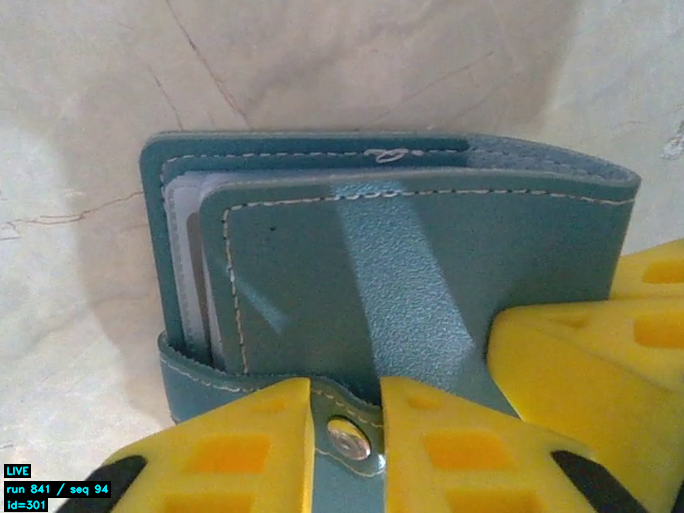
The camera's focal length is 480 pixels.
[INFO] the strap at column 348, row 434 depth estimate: 8.3 centimeters.
